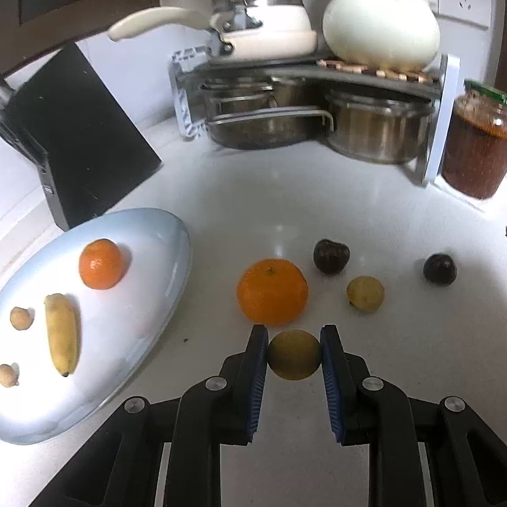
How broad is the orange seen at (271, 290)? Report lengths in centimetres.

About 4.6 centimeters.

